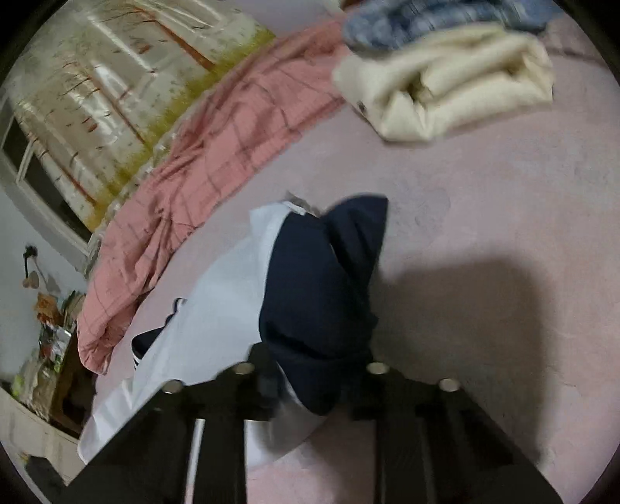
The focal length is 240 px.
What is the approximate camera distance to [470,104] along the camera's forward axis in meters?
0.139

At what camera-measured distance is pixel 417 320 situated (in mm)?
106

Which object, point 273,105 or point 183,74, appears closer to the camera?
point 273,105

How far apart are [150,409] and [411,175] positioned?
21.5 centimetres

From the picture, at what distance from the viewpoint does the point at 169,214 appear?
55.8cm

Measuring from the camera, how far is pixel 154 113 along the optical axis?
0.749m

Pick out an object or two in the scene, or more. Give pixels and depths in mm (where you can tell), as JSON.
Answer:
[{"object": "cluttered side table", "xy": [50, 349]}, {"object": "folded cream garment", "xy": [445, 81], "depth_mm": 136}]

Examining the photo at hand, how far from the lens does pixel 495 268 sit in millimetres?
91

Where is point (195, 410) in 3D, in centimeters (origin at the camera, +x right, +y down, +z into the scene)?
(-4.0, 5.2, 6.5)

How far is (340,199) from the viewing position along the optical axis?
0.720 feet

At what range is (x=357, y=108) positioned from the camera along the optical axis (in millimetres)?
264

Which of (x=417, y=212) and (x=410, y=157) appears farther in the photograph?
(x=410, y=157)

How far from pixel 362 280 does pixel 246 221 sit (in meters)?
0.254

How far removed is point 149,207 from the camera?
0.566 m

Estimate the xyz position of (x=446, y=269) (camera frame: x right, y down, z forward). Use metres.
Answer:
(0.072, 0.004, 0.111)

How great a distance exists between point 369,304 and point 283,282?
0.158 ft

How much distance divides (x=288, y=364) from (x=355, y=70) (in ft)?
0.913

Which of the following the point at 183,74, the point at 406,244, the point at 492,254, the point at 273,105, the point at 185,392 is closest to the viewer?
the point at 185,392
